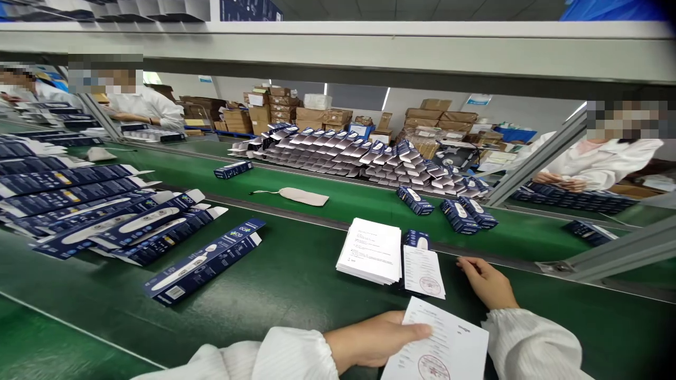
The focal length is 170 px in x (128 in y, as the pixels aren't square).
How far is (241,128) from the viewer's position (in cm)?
406.5

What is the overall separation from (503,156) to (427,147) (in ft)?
5.30

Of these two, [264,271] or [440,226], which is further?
[440,226]

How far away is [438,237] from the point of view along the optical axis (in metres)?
0.49

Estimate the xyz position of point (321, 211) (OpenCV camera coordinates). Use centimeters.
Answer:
(-4.0, 9.0, 54.9)

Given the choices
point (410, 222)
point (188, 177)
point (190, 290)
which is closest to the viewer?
point (190, 290)

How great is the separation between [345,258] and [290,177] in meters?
0.58

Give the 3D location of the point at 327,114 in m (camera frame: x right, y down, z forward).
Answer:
(-0.126, -1.827, 2.996)

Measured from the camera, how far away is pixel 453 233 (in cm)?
51.0

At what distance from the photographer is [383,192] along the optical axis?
693 mm

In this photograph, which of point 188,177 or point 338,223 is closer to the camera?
point 338,223

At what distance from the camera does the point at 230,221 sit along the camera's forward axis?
0.47 meters

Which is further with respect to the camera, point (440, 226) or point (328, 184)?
point (328, 184)

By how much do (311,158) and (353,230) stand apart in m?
0.62

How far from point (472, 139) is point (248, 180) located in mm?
4442

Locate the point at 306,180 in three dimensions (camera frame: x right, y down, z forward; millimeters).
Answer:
(-127, -68, 752)

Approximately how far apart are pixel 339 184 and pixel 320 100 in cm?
313.1

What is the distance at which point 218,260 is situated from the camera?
0.33 m

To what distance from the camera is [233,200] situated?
1.770 feet

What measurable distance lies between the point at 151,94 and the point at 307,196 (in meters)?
1.88

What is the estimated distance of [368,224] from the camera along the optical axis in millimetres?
380

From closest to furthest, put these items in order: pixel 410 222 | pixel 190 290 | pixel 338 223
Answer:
1. pixel 190 290
2. pixel 338 223
3. pixel 410 222

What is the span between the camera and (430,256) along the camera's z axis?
34.8 centimetres
